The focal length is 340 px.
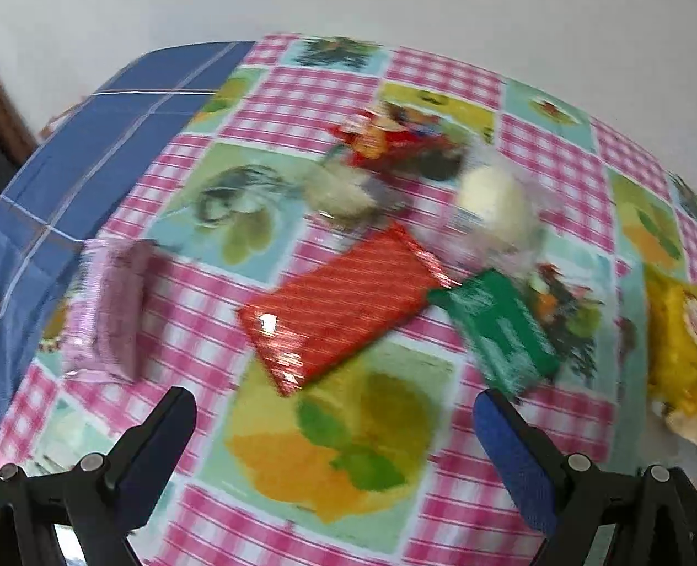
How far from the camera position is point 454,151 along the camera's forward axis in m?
0.26

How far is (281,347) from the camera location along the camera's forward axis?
17.9 cm

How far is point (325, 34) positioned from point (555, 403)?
0.45 m

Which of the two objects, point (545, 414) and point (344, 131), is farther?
point (344, 131)

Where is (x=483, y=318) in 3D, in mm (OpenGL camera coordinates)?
(73, -19, -172)

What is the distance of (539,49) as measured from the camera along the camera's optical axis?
0.27m

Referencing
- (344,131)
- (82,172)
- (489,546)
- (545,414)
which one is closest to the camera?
(489,546)

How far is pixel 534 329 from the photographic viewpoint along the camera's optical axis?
169 millimetres

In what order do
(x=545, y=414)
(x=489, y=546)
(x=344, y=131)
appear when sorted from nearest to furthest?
(x=489, y=546) < (x=545, y=414) < (x=344, y=131)

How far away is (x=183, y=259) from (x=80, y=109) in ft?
1.35

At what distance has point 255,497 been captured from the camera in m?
0.15

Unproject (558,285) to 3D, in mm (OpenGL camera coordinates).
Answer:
(152, 0, -211)

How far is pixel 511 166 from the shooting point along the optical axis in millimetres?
201

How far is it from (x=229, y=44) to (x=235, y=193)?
0.34 metres

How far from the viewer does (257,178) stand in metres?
0.25

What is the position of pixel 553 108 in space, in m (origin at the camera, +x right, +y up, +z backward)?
(0.232, 0.198, -0.293)

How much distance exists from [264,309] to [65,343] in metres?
0.14

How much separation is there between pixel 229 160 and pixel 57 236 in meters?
0.18

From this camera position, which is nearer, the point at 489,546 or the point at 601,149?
the point at 489,546

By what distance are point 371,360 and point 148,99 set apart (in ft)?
1.36

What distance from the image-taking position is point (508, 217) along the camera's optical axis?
0.629 ft

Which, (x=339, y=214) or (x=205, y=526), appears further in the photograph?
(x=339, y=214)

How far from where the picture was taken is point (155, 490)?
6.7 cm
